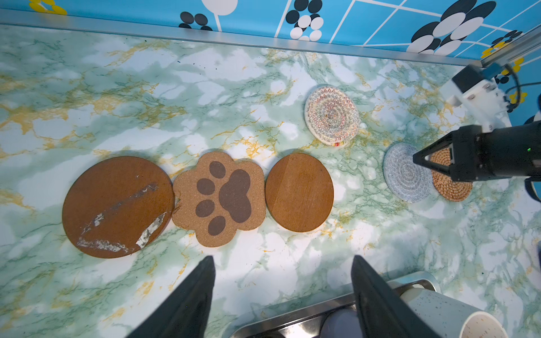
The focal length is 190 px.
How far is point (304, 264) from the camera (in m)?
0.28
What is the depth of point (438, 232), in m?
0.35
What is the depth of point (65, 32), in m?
0.26
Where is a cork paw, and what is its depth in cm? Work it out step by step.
Pixel: (218, 190)
Opposite edges: (179, 199), (264, 199)
Apparent span = 264 - 179 = 85 px
Actual span: about 11.4 cm
Distance from the camera = focal length * actual span / apparent span = 190 * 11.4 / 85 = 25.5 cm
